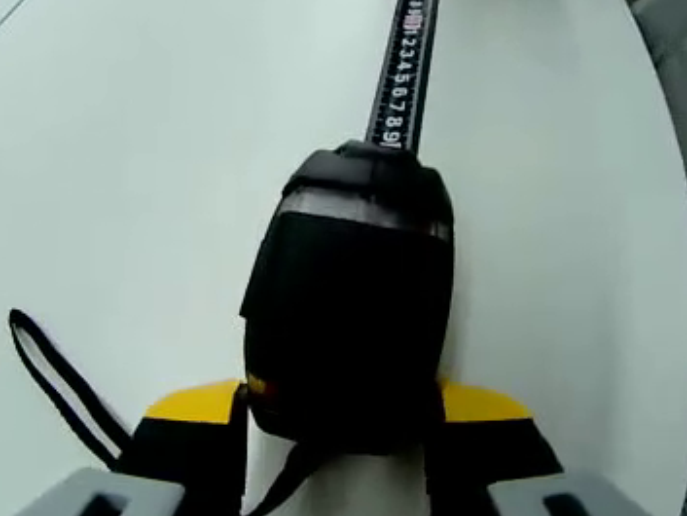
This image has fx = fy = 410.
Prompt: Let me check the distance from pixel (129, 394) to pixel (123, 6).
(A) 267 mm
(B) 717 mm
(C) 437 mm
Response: A

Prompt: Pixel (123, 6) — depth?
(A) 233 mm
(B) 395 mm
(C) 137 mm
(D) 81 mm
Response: A

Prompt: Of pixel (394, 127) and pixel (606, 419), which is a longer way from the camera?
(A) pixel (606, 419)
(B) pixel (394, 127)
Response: B

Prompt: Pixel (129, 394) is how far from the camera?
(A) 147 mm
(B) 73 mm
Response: A

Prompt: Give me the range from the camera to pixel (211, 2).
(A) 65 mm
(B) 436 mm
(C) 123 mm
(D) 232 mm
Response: D

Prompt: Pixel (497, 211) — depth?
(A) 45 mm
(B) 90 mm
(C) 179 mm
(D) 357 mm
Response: C

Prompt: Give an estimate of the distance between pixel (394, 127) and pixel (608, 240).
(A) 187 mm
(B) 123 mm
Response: B

